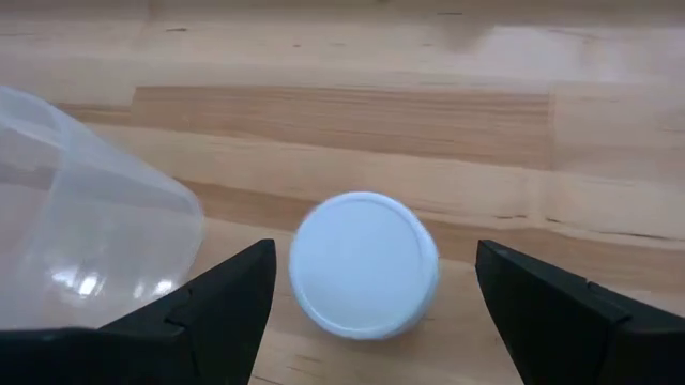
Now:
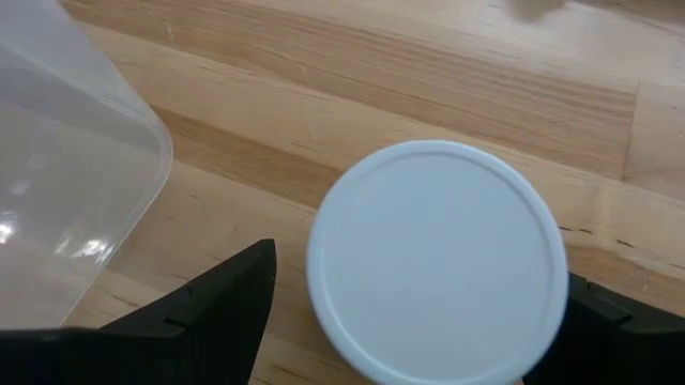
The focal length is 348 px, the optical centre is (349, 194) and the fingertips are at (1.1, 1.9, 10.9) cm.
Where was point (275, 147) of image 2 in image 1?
[276, 194]
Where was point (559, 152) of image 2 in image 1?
[492, 155]
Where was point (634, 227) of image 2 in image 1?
[559, 206]
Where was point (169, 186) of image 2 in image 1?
[208, 238]
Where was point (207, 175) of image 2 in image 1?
[231, 225]
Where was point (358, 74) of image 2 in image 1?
[327, 124]
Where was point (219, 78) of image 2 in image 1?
[226, 149]
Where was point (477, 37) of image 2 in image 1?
[416, 74]
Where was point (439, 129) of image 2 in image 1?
[394, 156]
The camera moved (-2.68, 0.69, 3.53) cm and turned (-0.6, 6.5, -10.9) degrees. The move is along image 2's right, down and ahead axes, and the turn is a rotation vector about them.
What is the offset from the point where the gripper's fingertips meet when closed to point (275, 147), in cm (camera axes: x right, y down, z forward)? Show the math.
Same point in image 1: (276, 194)
Lens distortion: small
Without the rotation = (276, 194) rotated by (0.6, -6.5, 10.9) degrees = (236, 172)
Parallax in x = 236 − 275 = -39 px
Pixels from centre = 236 − 349 = -113 px
Depth = (focal length × move right − pixels from centre × move ahead) / parallax = (348 × (-2.68) − (-113) × 3.53) / (-39) = (-932.64 − (-398.89)) / (-39) = -533.75 / (-39) = 13.7 cm
Right of the camera = (x − centre x) × depth / focal length = (275 − 349) × 13.7 / 348 = -2.9 cm
Down from the camera = (y − centre y) × depth / focal length = (147 − 194) × 13.7 / 348 = -1.9 cm
Offset = (right, down, depth) − fingertips = (-2.9, -1.9, 13.7) − (1.1, 1.9, 10.9) = (-4.0, -3.8, 2.8) cm
Between the fingers? no
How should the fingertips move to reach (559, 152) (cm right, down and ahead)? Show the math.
Same point in image 1: (492, 155)
Lens distortion: small
Without the rotation = (492, 155) rotated by (0.6, -6.5, 10.9) degrees = (453, 176)
Parallax in x = 453 − 559 = -106 px
Pixels from centre = 453 − 349 = 104 px
Depth = (focal length × move right − pixels from centre × move ahead) / parallax = (348 × (-2.68) − 104 × 3.53) / (-106) = (-932.64 − 367.12) / (-106) = -1299.76 / (-106) = 12.3 cm
Right of the camera = (x − centre x) × depth / focal length = (559 − 349) × 12.3 / 348 = 7.4 cm
Down from the camera = (y − centre y) × depth / focal length = (152 − 194) × 12.3 / 348 = -1.5 cm
Offset = (right, down, depth) − fingertips = (7.4, -1.5, 12.3) − (1.1, 1.9, 10.9) = (6.3, -3.4, 1.4) cm
Between the fingers? no
